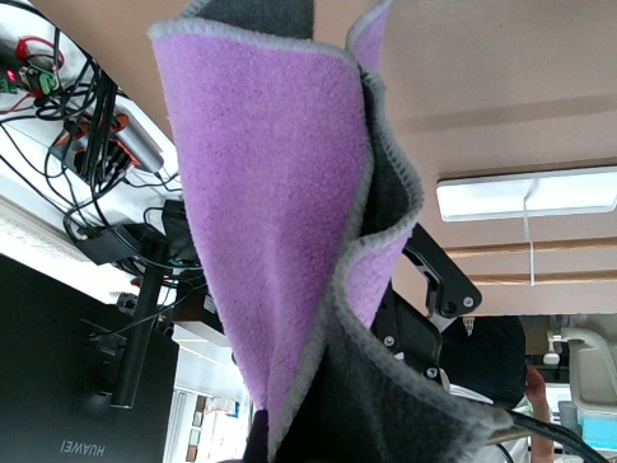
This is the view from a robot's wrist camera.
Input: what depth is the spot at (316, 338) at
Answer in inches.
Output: 5.0 inches.
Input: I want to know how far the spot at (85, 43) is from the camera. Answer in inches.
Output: 20.5 inches.
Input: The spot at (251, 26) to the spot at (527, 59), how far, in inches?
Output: 16.1 inches.
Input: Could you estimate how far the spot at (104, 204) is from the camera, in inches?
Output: 33.6 inches.
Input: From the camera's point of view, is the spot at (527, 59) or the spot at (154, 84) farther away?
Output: The spot at (154, 84).
